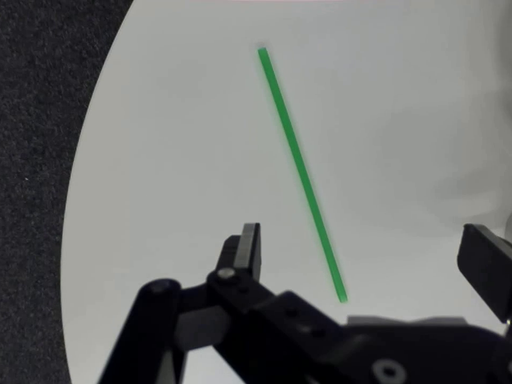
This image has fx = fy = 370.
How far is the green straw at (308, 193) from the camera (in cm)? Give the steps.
Actual span ≈ 25.3 cm
Edge pixels: (261, 48), (344, 302)
Span in the image = sqrt((344 - 261)^2 + (302 - 48)^2) = 267 px
Depth = focal length * actual span / span in the image = 370 * 25.3 / 267 = 35.1 cm
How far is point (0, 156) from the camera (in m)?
1.074
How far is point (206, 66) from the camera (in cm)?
32.2
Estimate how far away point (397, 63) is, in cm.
32.1
